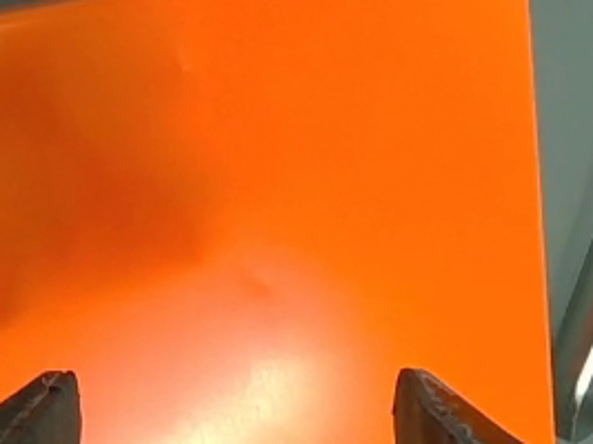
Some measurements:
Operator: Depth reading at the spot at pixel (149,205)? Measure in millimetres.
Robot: ~166 mm
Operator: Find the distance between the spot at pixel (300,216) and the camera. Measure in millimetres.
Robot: ~184 mm
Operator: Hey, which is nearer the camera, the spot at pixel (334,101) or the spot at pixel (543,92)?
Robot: The spot at pixel (334,101)
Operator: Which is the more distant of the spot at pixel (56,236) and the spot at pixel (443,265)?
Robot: The spot at pixel (443,265)
